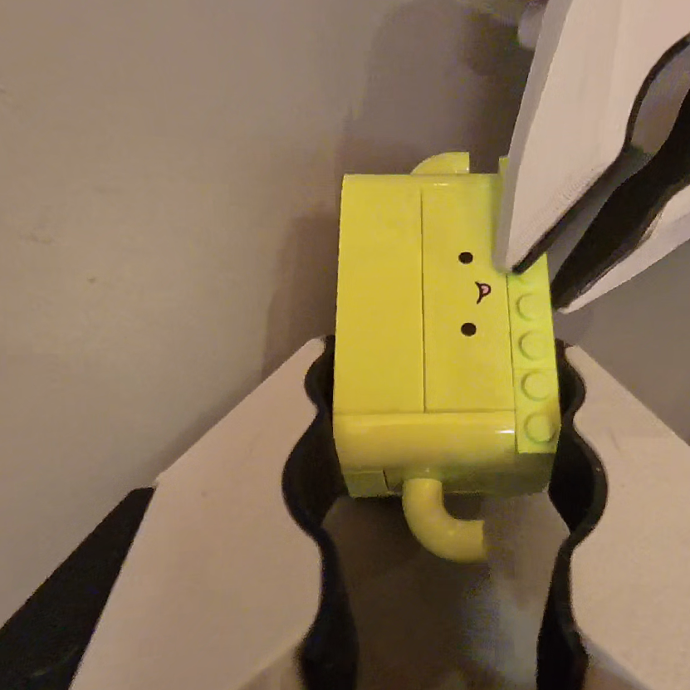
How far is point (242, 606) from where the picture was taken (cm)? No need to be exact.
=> 8 centimeters
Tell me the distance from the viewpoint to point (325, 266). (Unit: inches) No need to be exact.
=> 7 inches
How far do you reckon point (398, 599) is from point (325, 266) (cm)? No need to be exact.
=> 8 centimeters
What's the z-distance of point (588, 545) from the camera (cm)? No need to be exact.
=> 8 centimeters
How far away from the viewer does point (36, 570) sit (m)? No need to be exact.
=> 0.12 meters
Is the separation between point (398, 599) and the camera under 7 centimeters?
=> No
